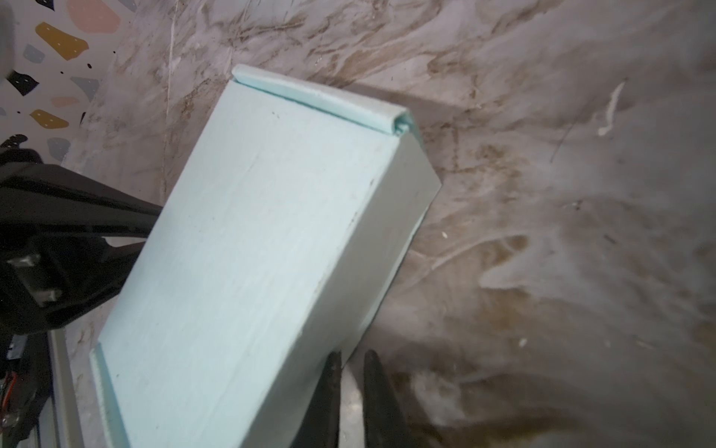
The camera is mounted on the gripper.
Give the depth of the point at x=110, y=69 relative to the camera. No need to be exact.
401 millimetres
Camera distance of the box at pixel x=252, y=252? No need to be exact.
91 millimetres
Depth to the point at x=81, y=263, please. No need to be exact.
134 millimetres
